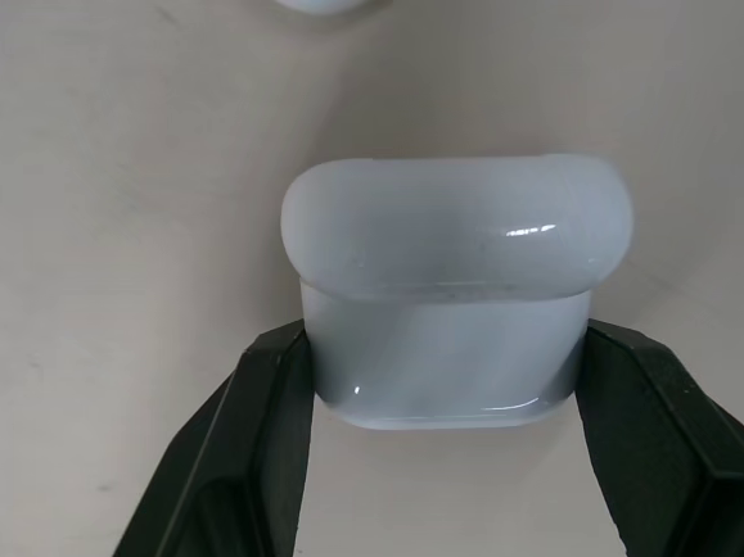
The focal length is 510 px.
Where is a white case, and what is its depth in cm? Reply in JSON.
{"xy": [450, 289], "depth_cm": 7.4}
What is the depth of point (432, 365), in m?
0.084
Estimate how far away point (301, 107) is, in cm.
8.7
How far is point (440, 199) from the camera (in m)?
0.071
